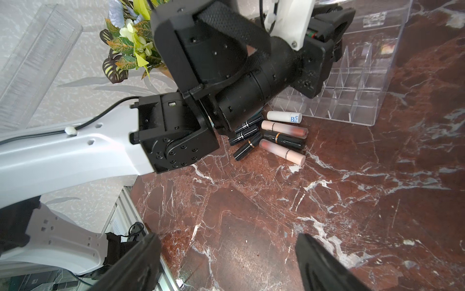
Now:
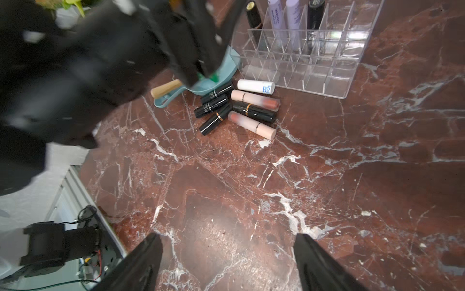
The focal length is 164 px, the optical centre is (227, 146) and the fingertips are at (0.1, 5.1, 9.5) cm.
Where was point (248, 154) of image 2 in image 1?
[279, 179]
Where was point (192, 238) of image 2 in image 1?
[227, 258]
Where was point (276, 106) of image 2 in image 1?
[304, 134]
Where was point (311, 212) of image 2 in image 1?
[347, 238]
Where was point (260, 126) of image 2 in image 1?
[290, 152]
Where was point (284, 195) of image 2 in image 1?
[317, 219]
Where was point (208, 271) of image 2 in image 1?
out of view
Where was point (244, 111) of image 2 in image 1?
[273, 139]
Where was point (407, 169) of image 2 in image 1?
[451, 197]
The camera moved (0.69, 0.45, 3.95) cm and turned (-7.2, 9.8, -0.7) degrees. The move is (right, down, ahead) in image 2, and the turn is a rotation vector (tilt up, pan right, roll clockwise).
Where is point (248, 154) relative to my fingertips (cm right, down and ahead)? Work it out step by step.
In image 1: (279, 179)
Lens distortion: small
With the camera's turn undone = (279, 179) rotated by (7.2, -9.8, 0.7) degrees = (249, 158)
Shift in y = 158 − 154 = 4 px, too small to triangulate
Depth by eye ≈ 29.0 cm
Right of the camera = (x − centre x) × depth / focal length = (248 − 227) × 29.0 / 164 = 3.7 cm
Down from the camera = (y − centre y) × depth / focal length = (154 − 146) × 29.0 / 164 = 1.4 cm
From the fingertips = (right, down, depth) − fingertips = (3.7, 1.4, 29.0) − (0.1, 5.1, 9.5) = (3.6, -3.7, 19.5) cm
Between the fingers? no
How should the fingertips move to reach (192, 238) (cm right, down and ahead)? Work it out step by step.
In image 1: (227, 258)
Lens distortion: small
With the camera's turn undone = (227, 258) rotated by (7.2, -9.8, 0.7) degrees = (198, 231)
Shift in y = 231 − 238 = -7 px, too small to triangulate
Depth by eye ≈ 30.5 cm
Right of the camera ≈ -6.5 cm
Down from the camera ≈ 16.0 cm
From the fingertips = (right, down, depth) − fingertips = (-6.5, 16.0, 30.5) − (0.1, 5.1, 9.5) = (-6.6, 10.9, 21.0) cm
Between the fingers? no
